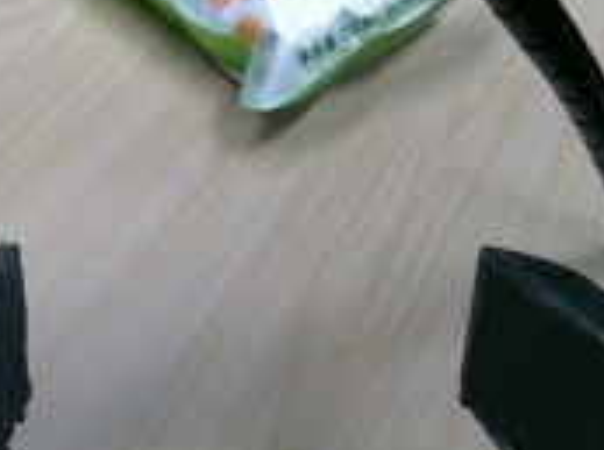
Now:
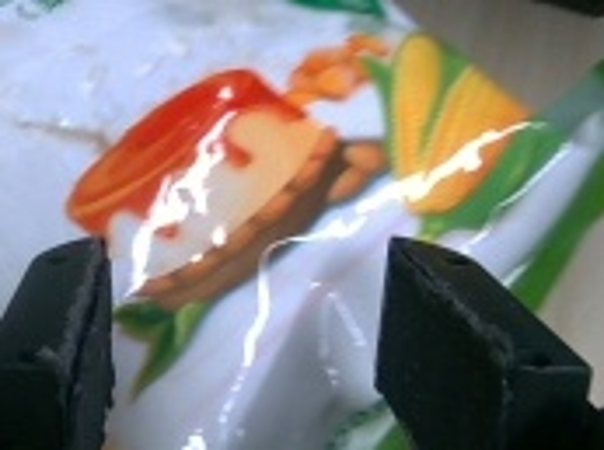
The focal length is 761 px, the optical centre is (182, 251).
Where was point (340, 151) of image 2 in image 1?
out of view
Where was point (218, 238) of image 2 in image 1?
out of view
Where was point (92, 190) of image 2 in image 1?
out of view
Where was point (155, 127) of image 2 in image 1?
out of view
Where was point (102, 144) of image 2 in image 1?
out of view
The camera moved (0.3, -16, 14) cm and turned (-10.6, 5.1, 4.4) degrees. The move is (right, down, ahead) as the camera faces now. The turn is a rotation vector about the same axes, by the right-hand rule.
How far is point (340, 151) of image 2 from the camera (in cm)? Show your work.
Same point in image 1: out of view, so can't triangulate
Depth by eye ≈ 12.0 cm
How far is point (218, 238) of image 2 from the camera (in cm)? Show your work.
Same point in image 1: out of view, so can't triangulate
Depth by eye ≈ 11.4 cm
